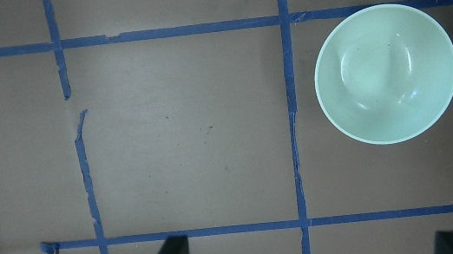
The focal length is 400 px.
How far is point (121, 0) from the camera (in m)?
0.425
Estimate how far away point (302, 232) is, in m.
0.487
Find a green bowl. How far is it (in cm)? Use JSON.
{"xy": [386, 71], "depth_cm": 43.8}
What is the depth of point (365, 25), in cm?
41.2
